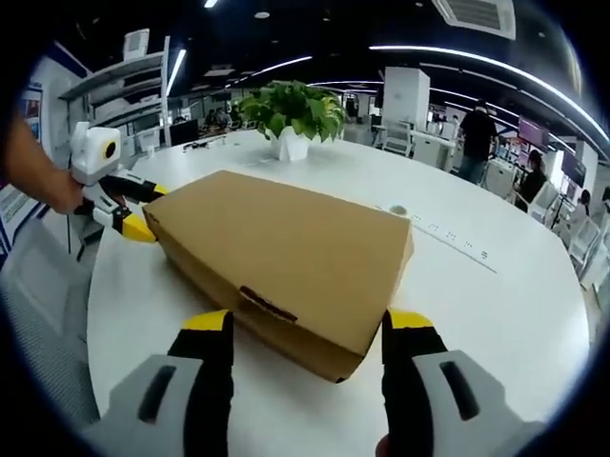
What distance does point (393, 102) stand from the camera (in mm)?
4312

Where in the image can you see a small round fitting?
(398, 210)

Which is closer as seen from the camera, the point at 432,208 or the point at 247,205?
the point at 247,205

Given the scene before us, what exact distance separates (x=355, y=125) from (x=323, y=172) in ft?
17.89

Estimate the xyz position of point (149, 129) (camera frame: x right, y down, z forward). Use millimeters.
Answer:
(-1703, -1036, 1505)

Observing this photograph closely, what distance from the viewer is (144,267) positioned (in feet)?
0.78

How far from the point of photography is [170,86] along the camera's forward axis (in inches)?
165.16

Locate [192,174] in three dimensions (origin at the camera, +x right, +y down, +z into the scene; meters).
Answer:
(-0.398, -0.176, 0.610)

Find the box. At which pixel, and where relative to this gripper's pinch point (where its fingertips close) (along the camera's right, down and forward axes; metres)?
[286,249], offset (-0.025, -0.038, 0.013)

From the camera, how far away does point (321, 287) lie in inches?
4.44

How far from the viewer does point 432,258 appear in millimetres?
270

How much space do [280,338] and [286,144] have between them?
646mm

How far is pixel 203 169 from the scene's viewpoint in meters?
0.64

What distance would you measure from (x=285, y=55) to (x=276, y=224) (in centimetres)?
625.5

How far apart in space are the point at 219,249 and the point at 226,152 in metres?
0.87

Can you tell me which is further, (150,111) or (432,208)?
(150,111)

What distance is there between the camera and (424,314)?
0.19m

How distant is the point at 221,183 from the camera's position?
247 millimetres

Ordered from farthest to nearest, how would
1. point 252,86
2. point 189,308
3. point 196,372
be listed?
point 252,86 > point 189,308 > point 196,372
